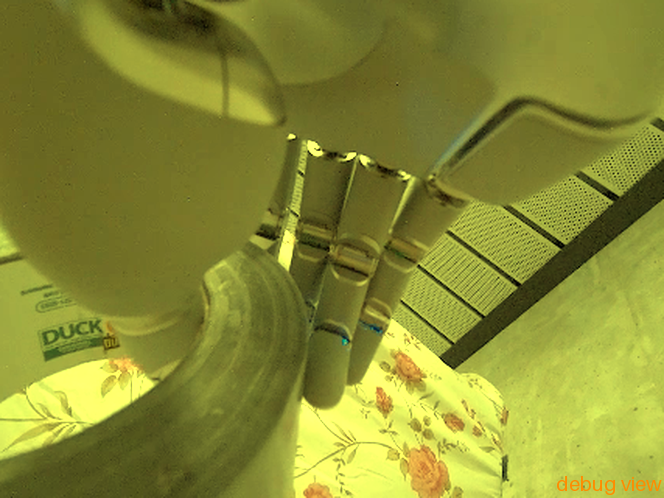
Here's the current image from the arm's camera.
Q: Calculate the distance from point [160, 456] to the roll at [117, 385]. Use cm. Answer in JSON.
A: {"result_cm": 49.2}
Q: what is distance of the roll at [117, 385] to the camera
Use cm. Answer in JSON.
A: {"result_cm": 45.5}
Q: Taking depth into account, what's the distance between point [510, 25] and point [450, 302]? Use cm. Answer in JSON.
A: {"result_cm": 153.3}
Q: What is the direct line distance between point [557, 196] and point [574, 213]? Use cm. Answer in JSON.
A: {"result_cm": 7.4}
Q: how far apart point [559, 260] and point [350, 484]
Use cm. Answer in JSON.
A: {"result_cm": 106.4}
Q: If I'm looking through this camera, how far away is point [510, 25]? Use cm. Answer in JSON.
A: {"result_cm": 4.8}
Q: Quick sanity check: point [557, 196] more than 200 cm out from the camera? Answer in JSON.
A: {"result": false}
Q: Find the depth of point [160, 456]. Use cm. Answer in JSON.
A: {"result_cm": 5.9}
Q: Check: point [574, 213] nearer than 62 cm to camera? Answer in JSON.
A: {"result": false}
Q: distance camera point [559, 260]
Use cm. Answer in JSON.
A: {"result_cm": 123.1}
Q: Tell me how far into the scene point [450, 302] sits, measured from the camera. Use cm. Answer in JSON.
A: {"result_cm": 149.0}
